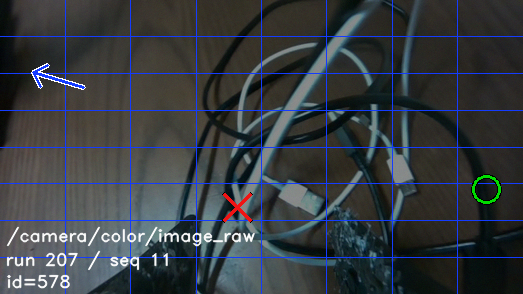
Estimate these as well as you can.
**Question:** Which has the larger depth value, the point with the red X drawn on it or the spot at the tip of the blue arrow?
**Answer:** the spot at the tip of the blue arrow

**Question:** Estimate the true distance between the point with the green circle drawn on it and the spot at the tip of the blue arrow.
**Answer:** about 15.7 inches

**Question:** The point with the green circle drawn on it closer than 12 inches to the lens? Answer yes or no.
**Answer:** yes

